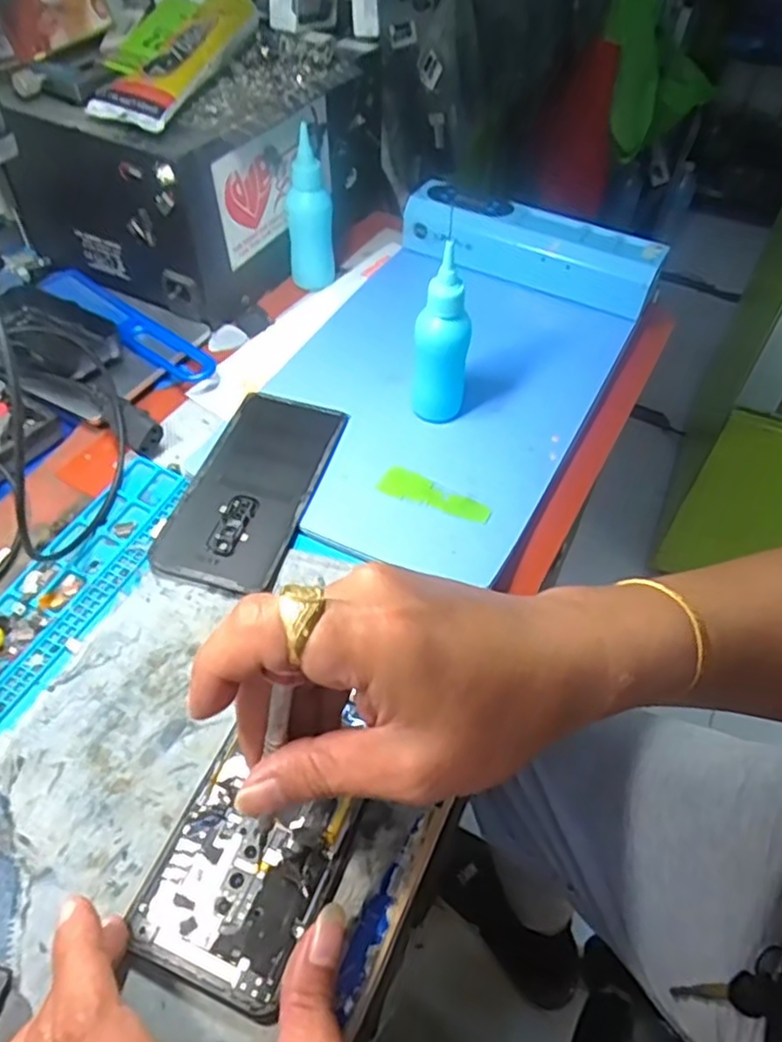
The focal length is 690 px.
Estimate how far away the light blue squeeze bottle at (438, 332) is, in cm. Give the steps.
Edge pixels: (448, 240), (441, 423)
Physical span ≈ 11.6 cm
Span in the image = sqrt((448 - 441)^2 + (423 - 240)^2) = 183 px
Depth = focal length * physical span / span in the image = 690 * 11.6 / 183 = 43.7 cm
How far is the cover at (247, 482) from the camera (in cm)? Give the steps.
Edge pixels: (287, 400), (202, 585)
Physical span ≈ 12.5 cm
Span in the image = sqrt((287 - 202)^2 + (585 - 400)^2) = 204 px
Depth = focal length * physical span / span in the image = 690 * 12.5 / 204 = 42.3 cm
